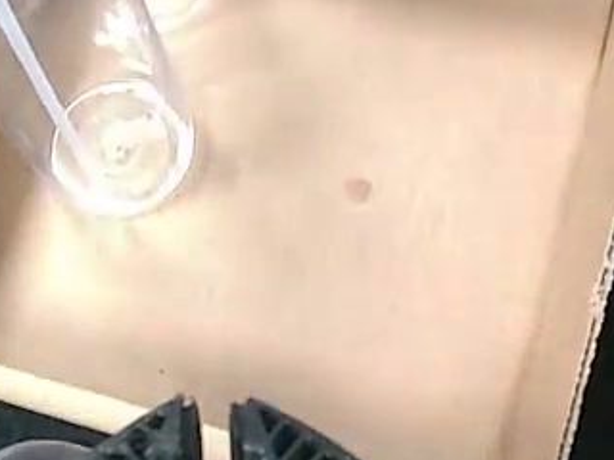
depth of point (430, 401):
20.0cm
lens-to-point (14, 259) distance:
22.1cm
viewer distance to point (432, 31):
23.1cm
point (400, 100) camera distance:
22.6cm
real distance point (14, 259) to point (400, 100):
10.7cm
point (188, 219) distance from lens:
22.1cm
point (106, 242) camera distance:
22.1cm
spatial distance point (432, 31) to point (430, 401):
9.5cm
